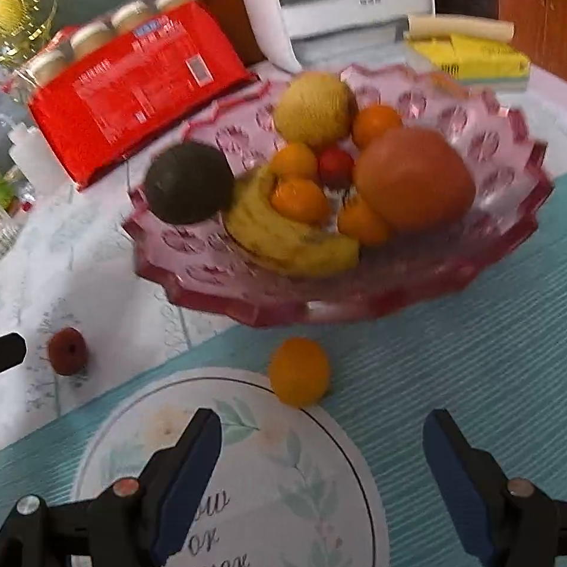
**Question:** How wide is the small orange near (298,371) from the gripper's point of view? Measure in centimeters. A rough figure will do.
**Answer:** 3 cm

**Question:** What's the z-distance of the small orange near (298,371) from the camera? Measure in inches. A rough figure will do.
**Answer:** 7 in

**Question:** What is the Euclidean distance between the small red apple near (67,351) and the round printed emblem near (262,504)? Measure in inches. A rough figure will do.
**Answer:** 7 in

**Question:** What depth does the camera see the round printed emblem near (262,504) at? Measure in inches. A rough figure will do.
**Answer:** 7 in

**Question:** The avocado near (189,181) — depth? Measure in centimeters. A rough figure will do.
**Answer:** 19 cm

